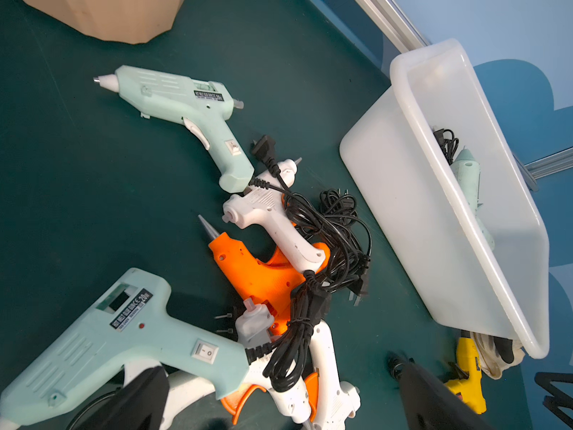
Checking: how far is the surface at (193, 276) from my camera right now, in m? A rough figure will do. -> ~0.20 m
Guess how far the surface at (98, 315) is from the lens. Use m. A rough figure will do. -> ~0.15 m
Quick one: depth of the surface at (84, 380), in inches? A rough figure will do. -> ~5 in
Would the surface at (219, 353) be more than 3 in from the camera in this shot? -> Yes
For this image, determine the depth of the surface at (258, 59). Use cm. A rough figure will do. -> ~31 cm
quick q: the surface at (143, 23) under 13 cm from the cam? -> No
